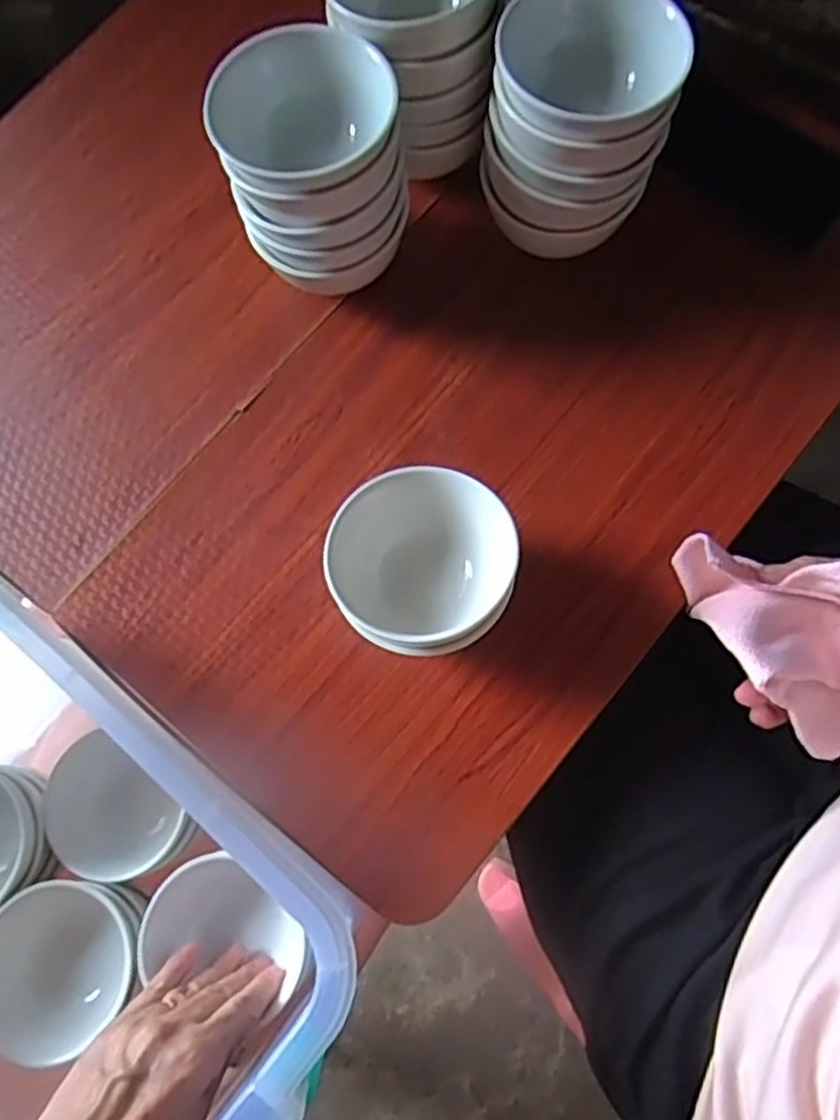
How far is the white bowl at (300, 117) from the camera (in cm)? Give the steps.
Opposite edges: (203, 107), (399, 107)
True size ≈ 10.7 cm
Size in pixels = 399 − 203 = 196 px
Focal length ≈ 750 px
Distance from the camera = focal length × true size / size in pixels = 750 × 10.7 / 196 = 40.9 cm
